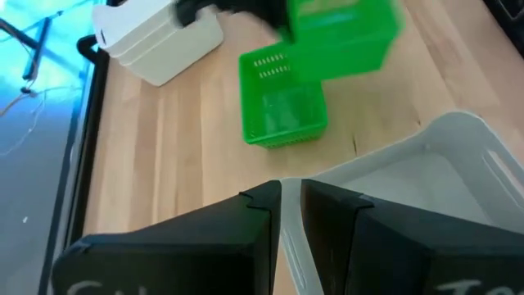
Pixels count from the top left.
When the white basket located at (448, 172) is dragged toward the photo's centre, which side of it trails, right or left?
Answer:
right
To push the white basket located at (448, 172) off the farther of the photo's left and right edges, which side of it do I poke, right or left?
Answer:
right
